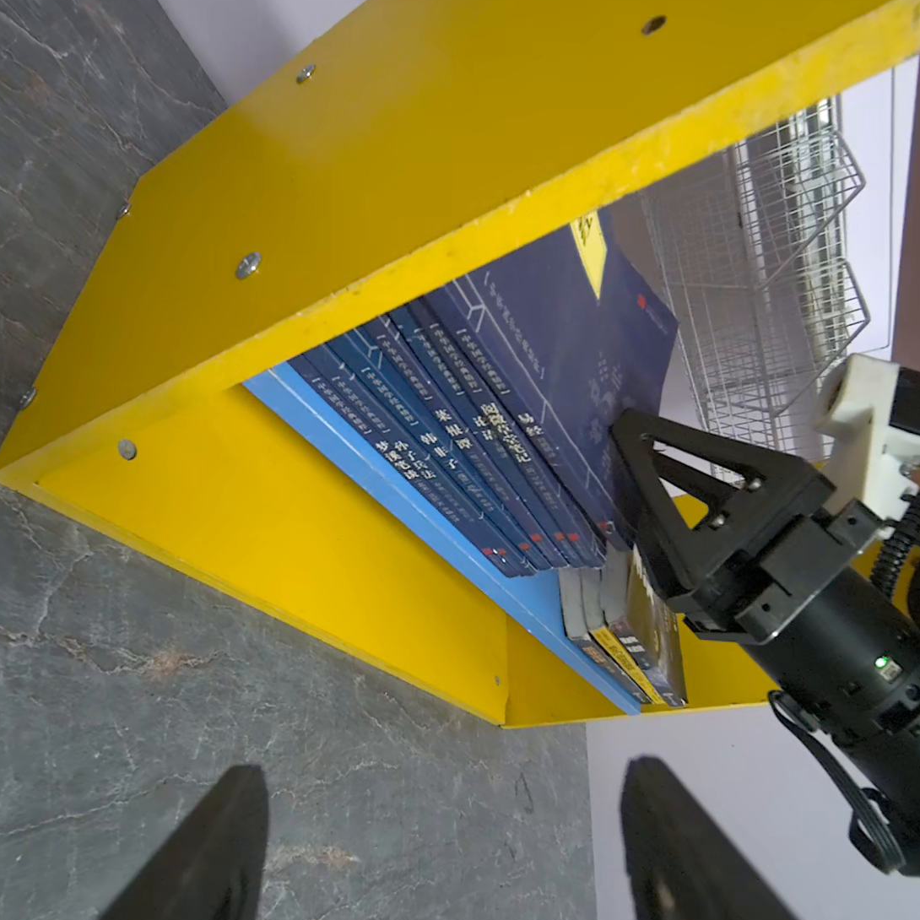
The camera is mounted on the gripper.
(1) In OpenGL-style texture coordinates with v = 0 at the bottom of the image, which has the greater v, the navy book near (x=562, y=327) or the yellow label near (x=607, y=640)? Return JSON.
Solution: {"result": "the navy book"}
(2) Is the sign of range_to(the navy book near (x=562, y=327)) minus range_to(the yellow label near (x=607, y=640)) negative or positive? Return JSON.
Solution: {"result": "negative"}
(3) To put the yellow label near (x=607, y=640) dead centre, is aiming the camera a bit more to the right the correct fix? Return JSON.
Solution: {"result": "yes"}
